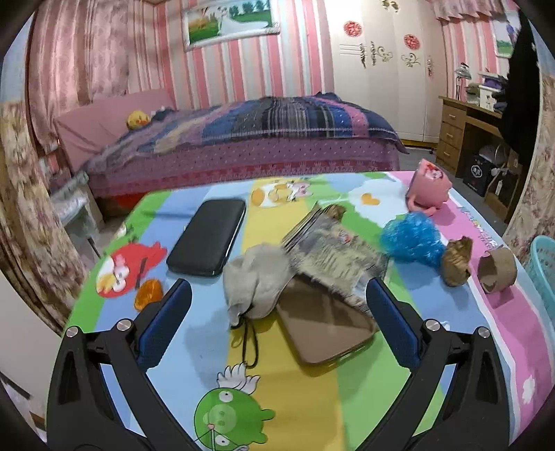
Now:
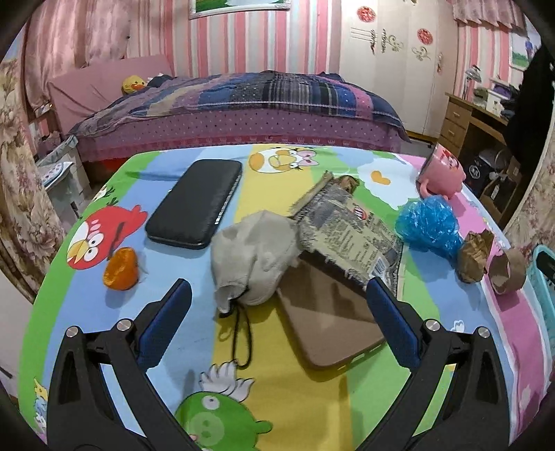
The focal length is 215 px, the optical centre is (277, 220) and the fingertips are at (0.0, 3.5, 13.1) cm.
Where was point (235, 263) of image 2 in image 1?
[241, 286]
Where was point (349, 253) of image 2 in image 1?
[333, 272]
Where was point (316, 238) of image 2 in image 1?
[303, 263]
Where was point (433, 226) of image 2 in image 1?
[411, 240]
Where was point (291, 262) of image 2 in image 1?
[286, 283]
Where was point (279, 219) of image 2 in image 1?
[275, 249]
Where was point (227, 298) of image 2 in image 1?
[237, 313]
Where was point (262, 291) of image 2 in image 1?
[264, 307]
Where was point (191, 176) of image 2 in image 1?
[202, 214]
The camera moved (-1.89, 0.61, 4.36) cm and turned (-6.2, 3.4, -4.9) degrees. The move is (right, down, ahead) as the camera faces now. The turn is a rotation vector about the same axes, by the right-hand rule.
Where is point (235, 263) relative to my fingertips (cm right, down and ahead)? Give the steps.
Match in image 1: (241, 286)
Lens distortion: small
With the camera's turn undone = (241, 286) rotated by (6.2, -3.4, 4.9) degrees = (224, 258)
Disparity in x = 224 - 235 = -11 px
Pixels from centre = 224 - 277 = -53 px
Depth = (focal length * move right - pixels from centre * move ahead) / disparity = (215 * (-1.89) - (-53) * 4.36) / (-11) = (-406.35 - (-231.08)) / (-11) = -175.27 / (-11) = 15.9 cm
Right of the camera = (x - centre x) * depth / focal length = (235 - 277) * 15.9 / 215 = -3.1 cm
Down from the camera = (y - centre y) * depth / focal length = (263 - 220) * 15.9 / 215 = 3.2 cm
Offset = (right, down, depth) - fingertips = (-3.1, 3.2, 15.9) - (0.0, 3.5, 13.1) = (-3.1, -0.3, 2.8) cm
Would closing now pinch that exact spot? no
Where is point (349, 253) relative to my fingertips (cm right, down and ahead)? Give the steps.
Match in image 1: (333, 272)
Lens distortion: small
With the camera's turn undone = (333, 272) rotated by (6.2, -3.4, 4.9) degrees = (315, 251)
Disparity in x = 315 - 349 = -34 px
Pixels from centre = 315 - 277 = 38 px
Depth = (focal length * move right - pixels from centre * move ahead) / disparity = (215 * (-1.89) - 38 * 4.36) / (-34) = (-406.35 - 165.68) / (-34) = -572.03 / (-34) = 16.8 cm
Right of the camera ~ 5.9 cm
Down from the camera ~ 2.6 cm
Offset = (right, down, depth) - fingertips = (5.9, 2.6, 16.8) - (0.0, 3.5, 13.1) = (5.9, -0.9, 3.7) cm
Would closing now pinch that exact spot? no
